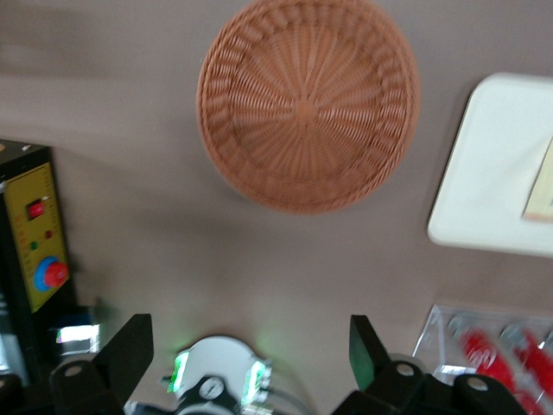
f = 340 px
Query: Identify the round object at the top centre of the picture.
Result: It is a round, brown woven wicker basket.
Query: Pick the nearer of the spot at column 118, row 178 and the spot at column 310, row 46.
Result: spot at column 310, row 46
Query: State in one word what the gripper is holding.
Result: Nothing
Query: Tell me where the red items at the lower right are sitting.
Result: The red items are in a clear plastic container.
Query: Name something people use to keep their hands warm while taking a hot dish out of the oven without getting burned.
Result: Oven mitts
